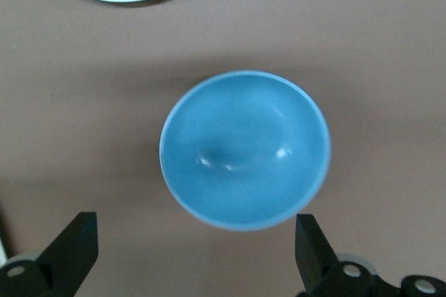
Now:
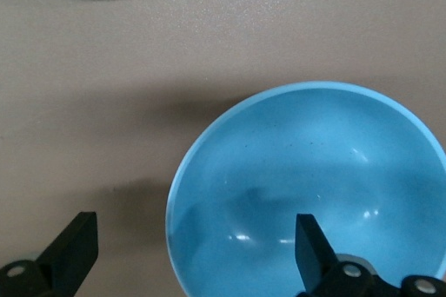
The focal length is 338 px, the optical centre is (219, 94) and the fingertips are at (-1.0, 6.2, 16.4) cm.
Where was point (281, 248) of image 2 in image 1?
[227, 170]
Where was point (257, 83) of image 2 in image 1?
[220, 67]
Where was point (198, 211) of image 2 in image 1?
[179, 145]
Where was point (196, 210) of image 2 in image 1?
[177, 144]
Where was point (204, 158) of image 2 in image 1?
[184, 113]
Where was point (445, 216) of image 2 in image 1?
[321, 152]
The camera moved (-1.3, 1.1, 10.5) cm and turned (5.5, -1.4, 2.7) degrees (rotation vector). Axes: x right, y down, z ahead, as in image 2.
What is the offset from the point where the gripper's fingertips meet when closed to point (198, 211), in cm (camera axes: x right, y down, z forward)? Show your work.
Match in image 1: (179, 145)
Lens distortion: small
Without the rotation = (179, 145) rotated by (-5.5, 1.4, -2.7) degrees = (190, 180)
Parallax in y = 180 − 211 = -31 px
Pixels from centre = 180 − 94 = 86 px
Depth = (focal length × move down − pixels from centre × move ahead) ÷ parallax = (338 × 1.1 − 86 × 10.5) ÷ (-31) = (371.8 − 903) ÷ (-31) = -531.2 ÷ (-31) = 17.1 cm
Right of the camera = (x − centre x) × depth ÷ focal length = (198 − 219) × 17.1 ÷ 338 = -1.1 cm
Down from the camera = (y − centre y) × depth ÷ focal length = (211 − 94) × 17.1 ÷ 338 = 5.9 cm
Offset = (right, down, depth) − fingertips = (-1.1, 5.9, 17.1) − (-1.0, 6.2, 16.4) = (-0.1, -0.3, 0.7) cm
Between the fingers? maybe
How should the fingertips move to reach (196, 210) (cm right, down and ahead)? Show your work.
Match in image 1: (177, 144)
Lens distortion: small
Without the rotation = (177, 144) rotated by (-5.5, 1.4, -2.7) degrees = (188, 179)
Parallax in y = 179 − 210 = -31 px
Pixels from centre = 179 − 94 = 85 px
Depth = (focal length × move down − pixels from centre × move ahead) ÷ parallax = (338 × 1.1 − 85 × 10.5) ÷ (-31) = (371.8 − 892.5) ÷ (-31) = -520.7 ÷ (-31) = 16.8 cm
Right of the camera = (x − centre x) × depth ÷ focal length = (196 − 219) × 16.8 ÷ 338 = -1.1 cm
Down from the camera = (y − centre y) × depth ÷ focal length = (210 − 94) × 16.8 ÷ 338 = 5.8 cm
Offset = (right, down, depth) − fingertips = (-1.1, 5.8, 16.8) − (-1.0, 6.2, 16.4) = (-0.1, -0.4, 0.4) cm
Between the fingers? yes
